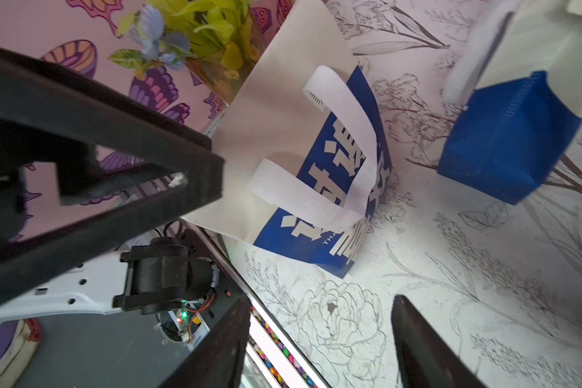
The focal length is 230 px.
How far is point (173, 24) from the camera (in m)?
0.34
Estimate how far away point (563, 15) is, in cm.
15.4
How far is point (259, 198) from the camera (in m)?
0.17
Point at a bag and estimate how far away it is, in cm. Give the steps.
Pixel: (299, 156)
Edge pixels: (263, 248), (345, 41)
Span in pixels = sqrt((345 - 263)^2 + (248 - 41)^2) = 223 px
Physical span ≈ 17.1 cm
Distance from the camera = focal length * physical span / span in pixels = 230 * 17.1 / 223 = 17.6 cm
